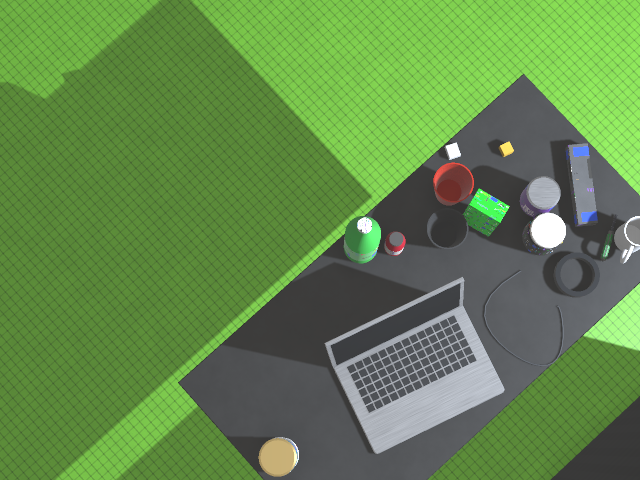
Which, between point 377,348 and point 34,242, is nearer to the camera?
point 377,348

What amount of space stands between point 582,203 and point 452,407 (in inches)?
21.11

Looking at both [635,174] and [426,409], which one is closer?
[426,409]

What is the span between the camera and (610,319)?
385.9 cm

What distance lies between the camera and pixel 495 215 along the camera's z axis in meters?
2.817

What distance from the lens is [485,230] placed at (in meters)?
2.964

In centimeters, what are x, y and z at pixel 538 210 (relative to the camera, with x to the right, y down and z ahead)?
(47.6, -6.4, 292.9)

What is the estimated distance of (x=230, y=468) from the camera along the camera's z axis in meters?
3.798

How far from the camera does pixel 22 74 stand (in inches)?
156.33

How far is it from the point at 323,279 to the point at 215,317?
36.56 inches

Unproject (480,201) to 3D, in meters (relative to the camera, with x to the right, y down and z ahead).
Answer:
(0.337, -0.081, 2.821)

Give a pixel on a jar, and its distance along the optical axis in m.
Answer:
(544,234), 2.902 m

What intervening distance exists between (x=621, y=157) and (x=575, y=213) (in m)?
1.002

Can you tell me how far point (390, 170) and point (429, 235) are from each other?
102.8 centimetres

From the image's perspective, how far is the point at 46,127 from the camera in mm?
3947

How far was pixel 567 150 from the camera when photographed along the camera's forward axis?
3016 mm

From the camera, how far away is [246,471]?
379.6 cm
